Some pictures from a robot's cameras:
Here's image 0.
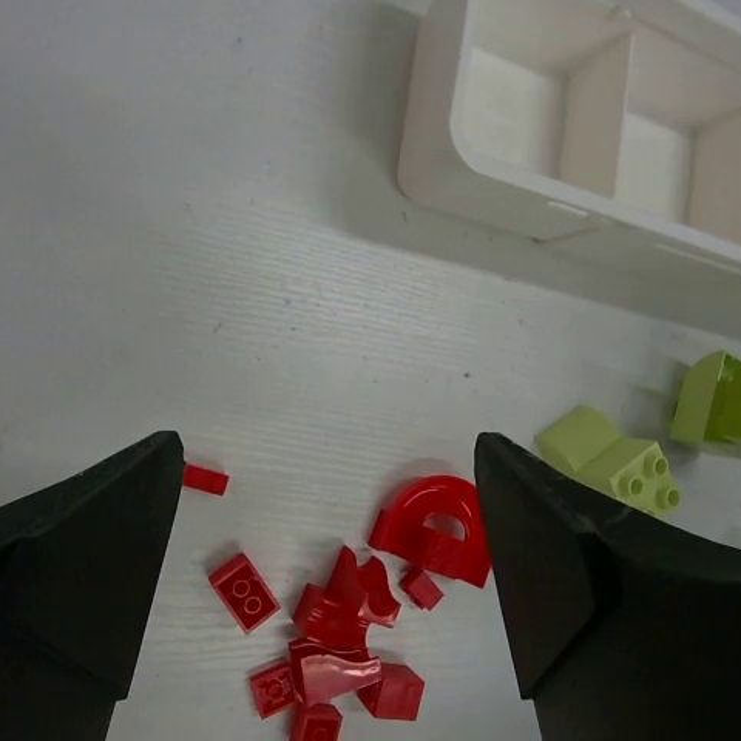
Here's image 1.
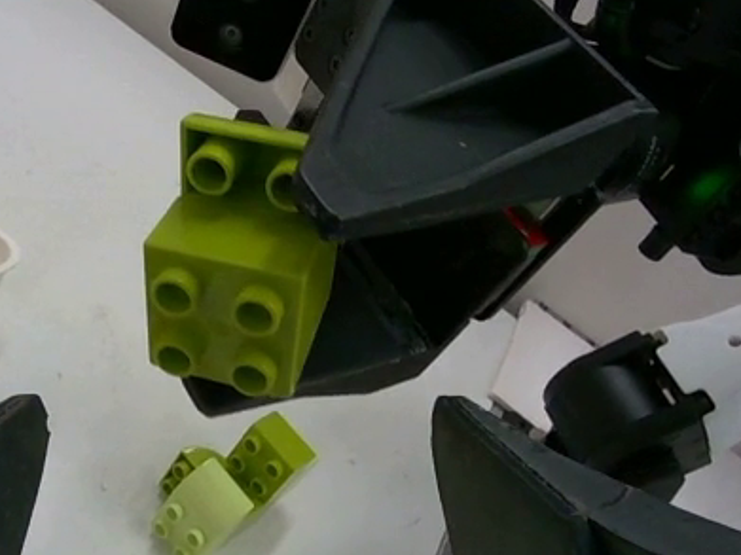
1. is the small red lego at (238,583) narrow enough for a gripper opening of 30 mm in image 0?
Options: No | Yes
Yes
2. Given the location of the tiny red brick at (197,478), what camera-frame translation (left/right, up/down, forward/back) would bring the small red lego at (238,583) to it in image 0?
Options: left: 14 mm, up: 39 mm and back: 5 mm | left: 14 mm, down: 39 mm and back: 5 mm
left: 14 mm, up: 39 mm and back: 5 mm
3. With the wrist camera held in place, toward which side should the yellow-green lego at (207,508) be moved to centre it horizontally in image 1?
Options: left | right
right
